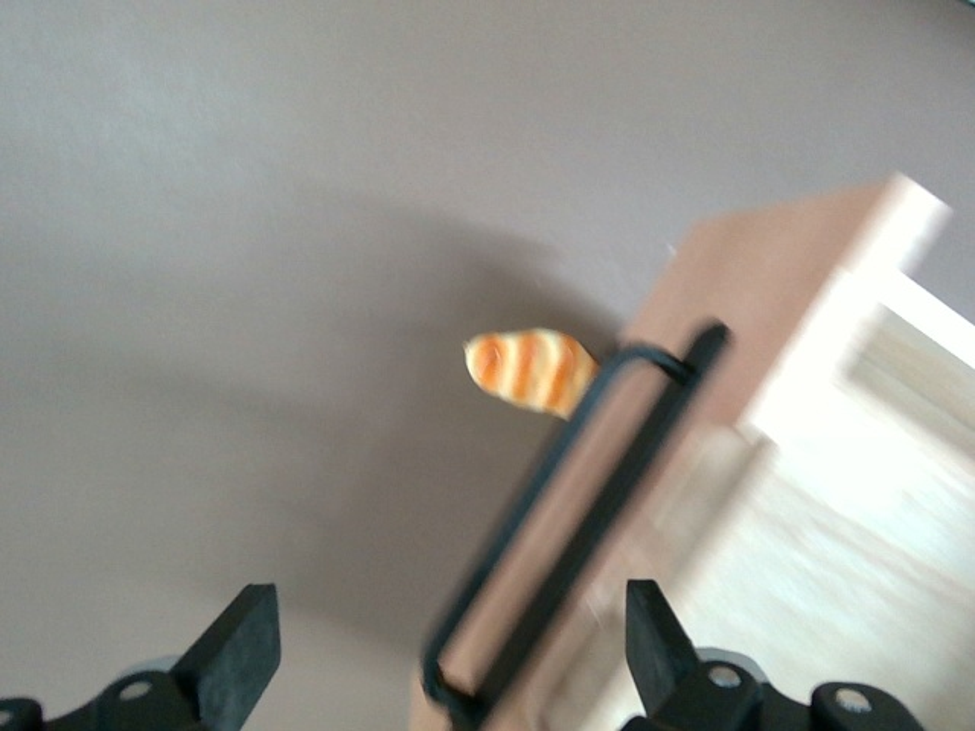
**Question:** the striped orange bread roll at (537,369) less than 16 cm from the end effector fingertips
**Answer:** no

